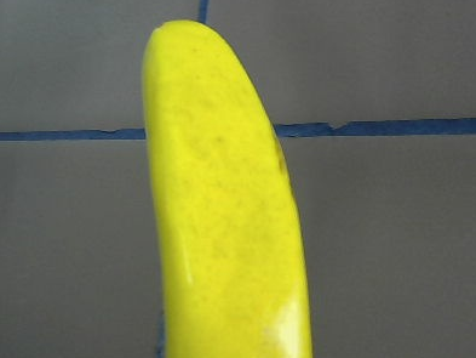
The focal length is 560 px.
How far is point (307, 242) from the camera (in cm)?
38.7
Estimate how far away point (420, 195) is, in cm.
34.8
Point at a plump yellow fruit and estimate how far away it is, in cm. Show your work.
Location: (227, 214)
Edges: (158, 221), (297, 212)
Size in the image = √((297 − 158)² + (221 − 212)²) = 139 px
Physical size ≈ 3.2 cm
Distance from the camera = focal length × physical size / size in the image = 560 × 3.2 / 139 = 12.9 cm
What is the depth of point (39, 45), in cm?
65.5
